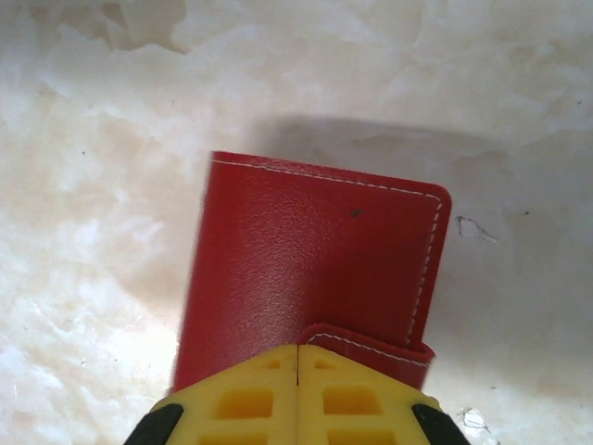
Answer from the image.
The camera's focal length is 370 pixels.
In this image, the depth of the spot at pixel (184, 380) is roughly 0.11 meters.
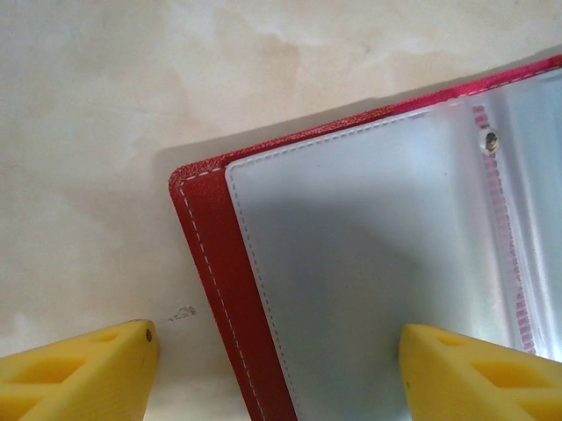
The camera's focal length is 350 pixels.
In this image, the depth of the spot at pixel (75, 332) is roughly 0.09 meters.
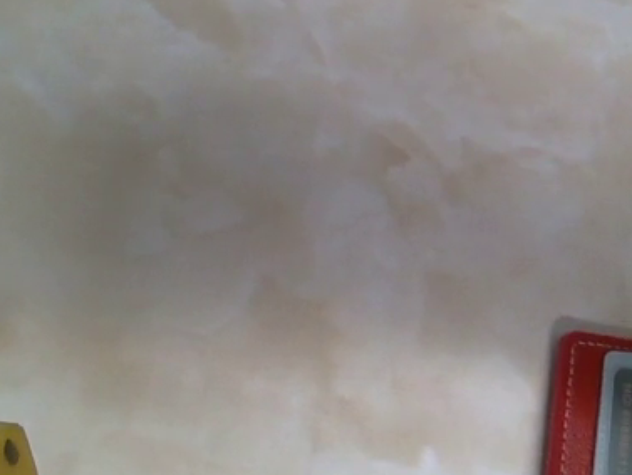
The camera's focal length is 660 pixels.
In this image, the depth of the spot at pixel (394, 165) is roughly 0.18 meters.
